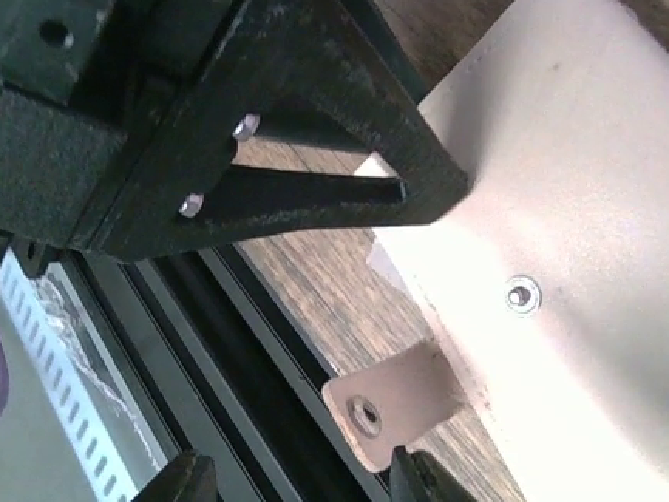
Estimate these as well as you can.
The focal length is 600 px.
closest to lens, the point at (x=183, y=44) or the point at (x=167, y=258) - the point at (x=183, y=44)
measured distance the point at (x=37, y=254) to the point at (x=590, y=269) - 27.0 cm
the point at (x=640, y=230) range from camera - 11.9 cm
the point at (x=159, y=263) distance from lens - 25.0 cm
